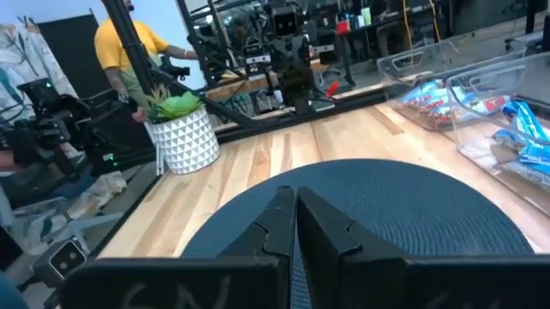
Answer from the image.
The estimated depth of the spot at (x=355, y=31) from the camera is four hundred one centimetres.
The direct distance between the spot at (x=51, y=164) and the spot at (x=356, y=207) works out to sixty-eight centimetres.
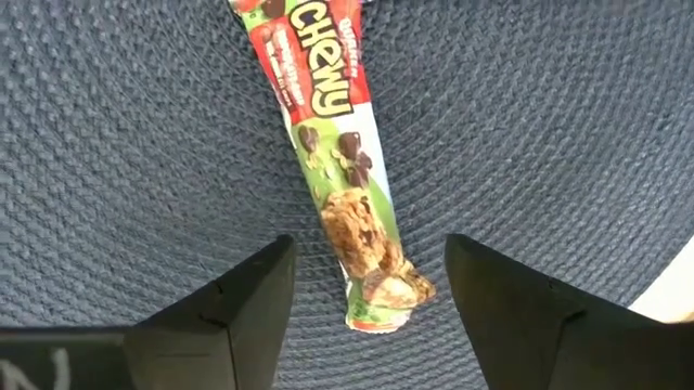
The estimated depth of the spot at (x=574, y=87) from the camera is thirteen centimetres.
The direct distance between the red-and-green bar near (x=331, y=152) and the spot at (x=453, y=288) works out to five centimetres.
